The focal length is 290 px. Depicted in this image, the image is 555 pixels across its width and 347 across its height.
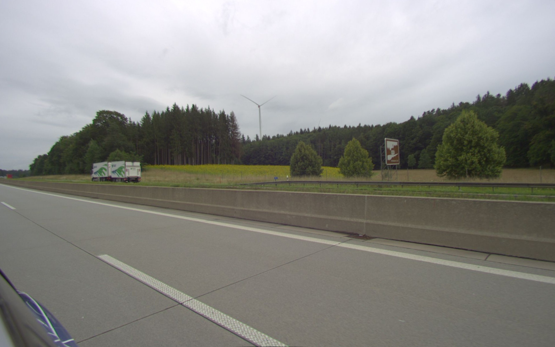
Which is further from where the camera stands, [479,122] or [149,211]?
[479,122]

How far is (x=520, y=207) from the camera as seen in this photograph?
5.21m

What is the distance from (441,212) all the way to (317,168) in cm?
3923

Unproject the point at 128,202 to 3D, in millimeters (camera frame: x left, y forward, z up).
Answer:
(8472, 16867, -1682)

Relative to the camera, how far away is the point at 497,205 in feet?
17.8

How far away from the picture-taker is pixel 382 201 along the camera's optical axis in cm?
692

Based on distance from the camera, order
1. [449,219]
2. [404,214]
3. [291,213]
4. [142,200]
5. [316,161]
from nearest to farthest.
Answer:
[449,219] < [404,214] < [291,213] < [142,200] < [316,161]

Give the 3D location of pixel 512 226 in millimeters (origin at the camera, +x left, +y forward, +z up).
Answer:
(-4376, 5265, -966)

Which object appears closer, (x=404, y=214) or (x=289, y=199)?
(x=404, y=214)

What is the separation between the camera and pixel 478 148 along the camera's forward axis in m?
28.2

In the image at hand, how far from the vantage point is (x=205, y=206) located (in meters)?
11.7

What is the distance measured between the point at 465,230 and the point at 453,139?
94.7 feet

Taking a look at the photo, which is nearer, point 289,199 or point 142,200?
point 289,199

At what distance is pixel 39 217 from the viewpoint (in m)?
10.8

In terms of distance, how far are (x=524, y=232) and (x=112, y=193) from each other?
2033cm

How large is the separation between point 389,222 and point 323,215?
5.87 feet

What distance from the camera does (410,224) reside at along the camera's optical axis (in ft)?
21.0

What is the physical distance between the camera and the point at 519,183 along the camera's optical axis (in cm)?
1862

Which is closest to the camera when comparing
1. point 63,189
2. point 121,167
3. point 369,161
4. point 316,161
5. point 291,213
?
point 291,213

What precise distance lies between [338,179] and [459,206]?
87.4ft

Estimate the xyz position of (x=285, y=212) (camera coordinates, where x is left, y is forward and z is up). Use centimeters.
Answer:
(-37, 885, -121)

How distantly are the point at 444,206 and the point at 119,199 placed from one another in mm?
17586

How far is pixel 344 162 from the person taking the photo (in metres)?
39.5
